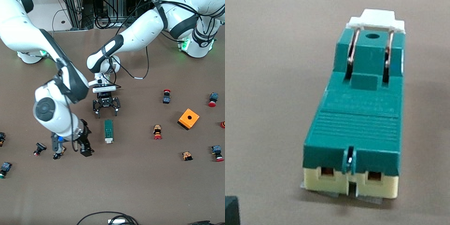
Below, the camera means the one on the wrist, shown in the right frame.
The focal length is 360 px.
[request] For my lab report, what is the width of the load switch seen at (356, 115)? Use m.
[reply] Somewhere near 0.04 m.
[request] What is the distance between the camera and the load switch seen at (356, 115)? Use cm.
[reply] 18 cm, roughly.
